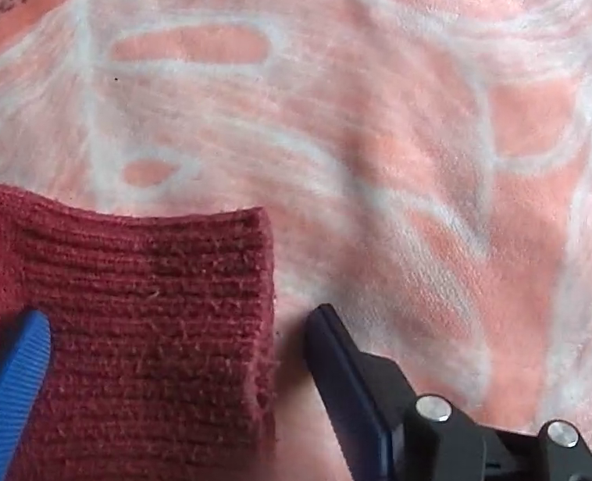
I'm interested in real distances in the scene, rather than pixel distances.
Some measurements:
Point [481, 364] and point [194, 358] sit about 2.8 inches from each other.
Point [354, 140] and point [237, 375] sit about 2.5 inches from each other.
Point [10, 225] and point [439, 36] sit about 4.9 inches from each other.
The camera is separated from point [354, 140] by 4.7 inches.
In the comparison between point [237, 375] and point [439, 36], the closer to the camera is point [237, 375].
Point [334, 310] has a depth from the camera of 4.4 inches.
